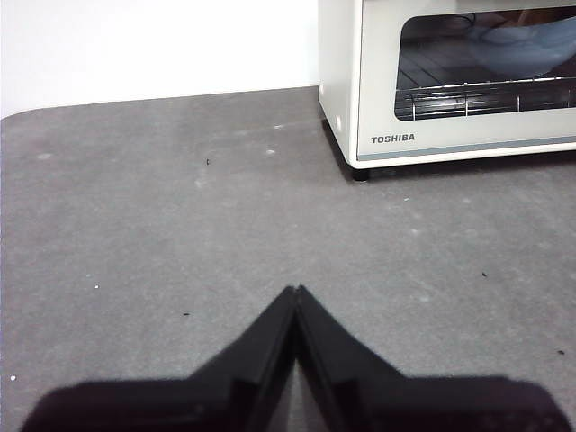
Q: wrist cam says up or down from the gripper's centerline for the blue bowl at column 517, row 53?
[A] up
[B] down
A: A
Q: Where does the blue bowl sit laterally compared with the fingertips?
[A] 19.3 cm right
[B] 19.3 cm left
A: A
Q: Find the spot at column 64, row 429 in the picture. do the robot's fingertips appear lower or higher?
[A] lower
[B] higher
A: B
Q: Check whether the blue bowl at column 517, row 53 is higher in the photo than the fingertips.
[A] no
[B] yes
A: B
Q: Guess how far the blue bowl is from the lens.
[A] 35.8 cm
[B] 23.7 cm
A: A
